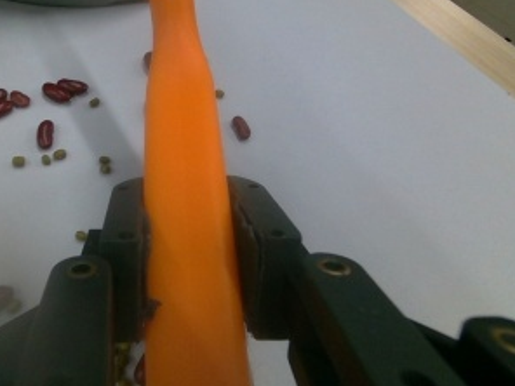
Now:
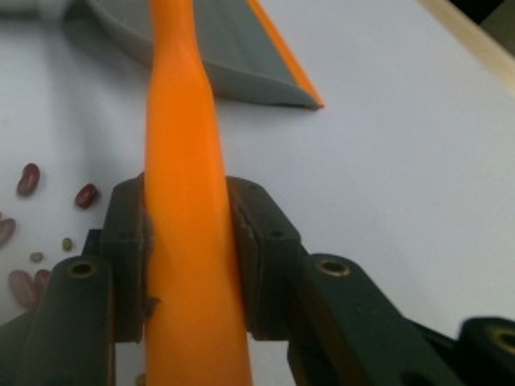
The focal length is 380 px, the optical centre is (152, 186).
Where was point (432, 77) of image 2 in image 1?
out of view
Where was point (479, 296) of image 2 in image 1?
[298, 123]
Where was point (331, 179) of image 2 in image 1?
hidden
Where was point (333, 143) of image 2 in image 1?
hidden
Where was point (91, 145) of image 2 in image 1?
out of view
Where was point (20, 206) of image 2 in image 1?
out of view
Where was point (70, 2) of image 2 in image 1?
out of view
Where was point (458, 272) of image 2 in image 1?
[282, 108]
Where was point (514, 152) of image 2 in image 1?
[336, 6]
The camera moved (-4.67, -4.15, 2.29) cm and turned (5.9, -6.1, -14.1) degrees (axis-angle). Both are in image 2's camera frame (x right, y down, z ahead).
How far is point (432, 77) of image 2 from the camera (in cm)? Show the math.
Same point in image 1: out of view, so can't triangulate
Depth by eye ≈ 28.3 cm
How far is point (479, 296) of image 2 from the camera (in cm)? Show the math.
Same point in image 1: (298, 123)
Lens distortion: small
Without the rotation = (298, 123) rotated by (-5.9, 6.1, 14.1) degrees = (352, 204)
Parallax in x = 352 - 479 = -127 px
Pixels from centre = 352 - 152 = 200 px
Depth = (focal length × move right - pixels from centre × move ahead) / parallax = (380 × (-4.67) - 200 × 2.29) / (-127) = (-1774.6 - 458) / (-127) = -2232.6 / (-127) = 17.6 cm
